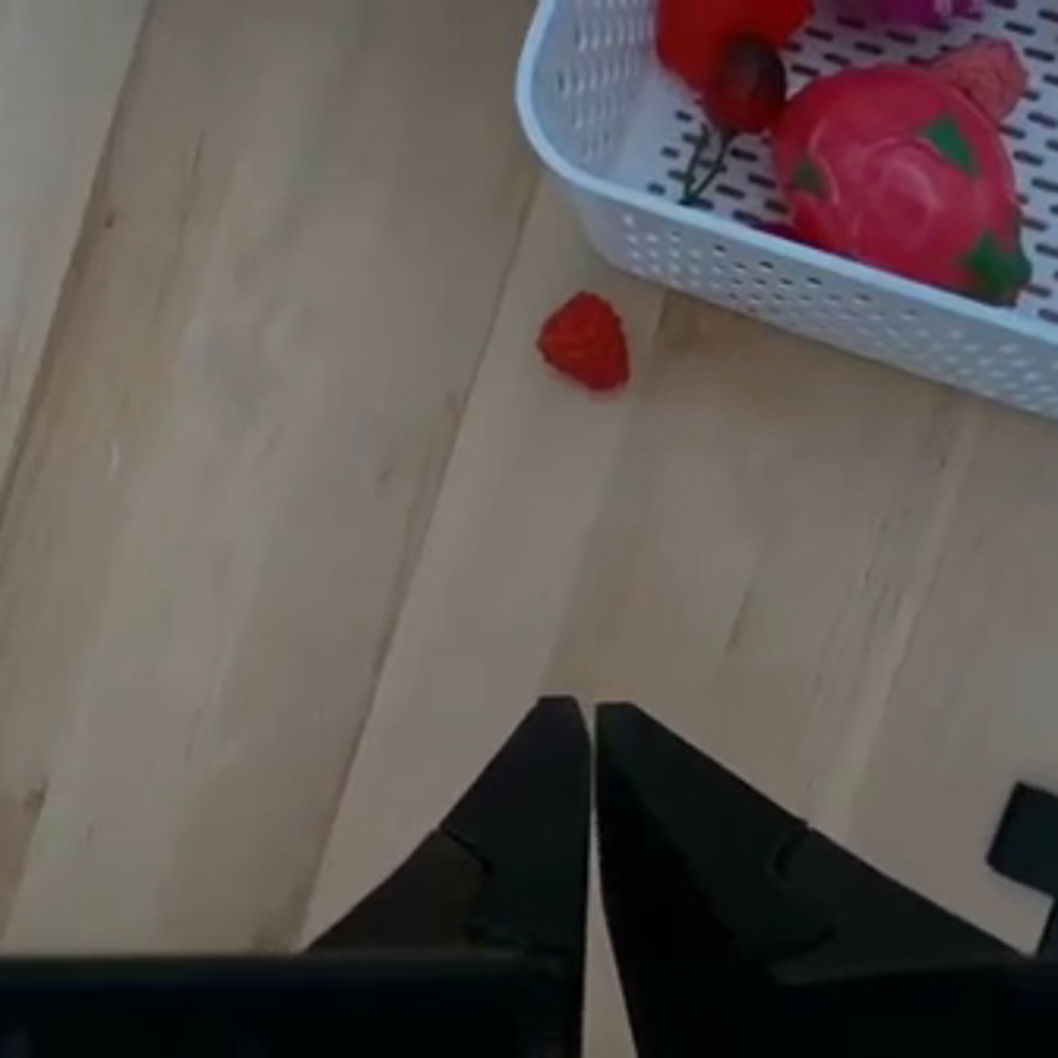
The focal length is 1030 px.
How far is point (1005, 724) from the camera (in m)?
0.283
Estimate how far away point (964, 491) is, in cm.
28.6
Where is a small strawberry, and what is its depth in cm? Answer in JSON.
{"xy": [582, 342], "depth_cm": 28.8}
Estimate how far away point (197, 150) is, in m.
0.320
